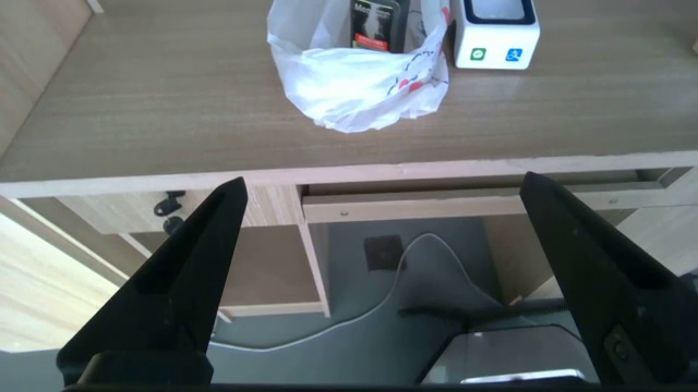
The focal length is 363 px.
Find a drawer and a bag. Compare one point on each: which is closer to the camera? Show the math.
Drawer: at (438, 202), depth: about 49.2 cm
Bag: at (360, 89), depth: about 37.0 cm
Depths: 37.0 < 49.2
Answer: bag
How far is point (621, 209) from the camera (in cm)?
56.9
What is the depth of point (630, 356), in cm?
7.9
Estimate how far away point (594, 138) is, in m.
0.412
